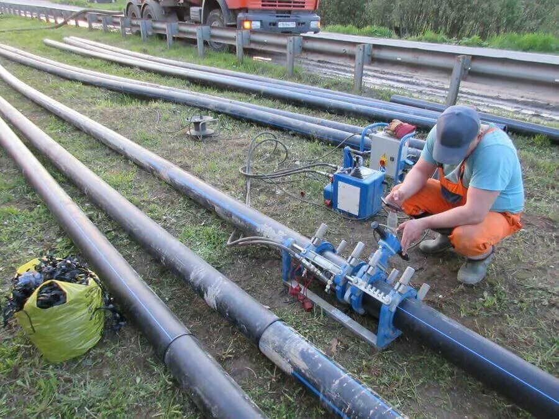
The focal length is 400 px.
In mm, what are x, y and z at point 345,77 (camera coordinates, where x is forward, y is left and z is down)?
(7852, -1309, -2605)

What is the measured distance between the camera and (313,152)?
4.65m

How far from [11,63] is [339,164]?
962 cm

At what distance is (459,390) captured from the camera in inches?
79.1

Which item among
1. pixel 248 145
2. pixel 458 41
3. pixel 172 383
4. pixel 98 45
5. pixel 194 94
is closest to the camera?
pixel 172 383

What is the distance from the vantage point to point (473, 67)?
554 cm

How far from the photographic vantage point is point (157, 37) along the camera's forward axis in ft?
41.5

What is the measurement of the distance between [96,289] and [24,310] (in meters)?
0.34

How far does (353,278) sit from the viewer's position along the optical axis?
215cm

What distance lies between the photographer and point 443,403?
6.39 feet

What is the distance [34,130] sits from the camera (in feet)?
15.6

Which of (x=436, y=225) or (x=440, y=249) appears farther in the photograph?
(x=440, y=249)

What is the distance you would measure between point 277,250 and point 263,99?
13.2ft

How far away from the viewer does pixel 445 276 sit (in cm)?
281

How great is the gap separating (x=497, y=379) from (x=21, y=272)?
2.48 m

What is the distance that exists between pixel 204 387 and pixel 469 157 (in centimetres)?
198

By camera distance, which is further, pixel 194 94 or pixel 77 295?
pixel 194 94

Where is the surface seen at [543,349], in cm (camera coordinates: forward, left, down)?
(223, -148, 78)

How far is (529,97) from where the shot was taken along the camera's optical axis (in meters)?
6.96

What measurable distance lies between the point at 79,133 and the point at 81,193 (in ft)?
6.17

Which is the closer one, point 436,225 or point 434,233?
point 436,225

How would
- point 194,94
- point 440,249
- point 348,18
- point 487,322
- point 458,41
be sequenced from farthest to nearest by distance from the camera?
point 348,18, point 458,41, point 194,94, point 440,249, point 487,322

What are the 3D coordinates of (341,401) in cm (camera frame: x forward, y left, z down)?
(170, -27, 82)
